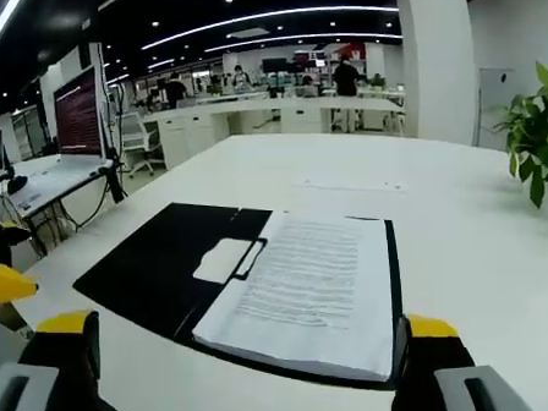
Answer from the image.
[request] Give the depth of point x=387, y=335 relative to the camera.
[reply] 23.3 cm
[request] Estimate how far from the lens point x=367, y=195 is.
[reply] 55.7 cm
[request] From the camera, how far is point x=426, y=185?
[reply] 58.8 cm
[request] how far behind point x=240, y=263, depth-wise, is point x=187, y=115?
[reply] 224.2 cm
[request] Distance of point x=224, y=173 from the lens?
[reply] 76.3 cm
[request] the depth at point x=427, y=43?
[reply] 192.7 cm
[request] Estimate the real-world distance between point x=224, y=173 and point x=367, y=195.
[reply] 42.1 cm
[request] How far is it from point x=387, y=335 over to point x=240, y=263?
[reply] 23.3 cm
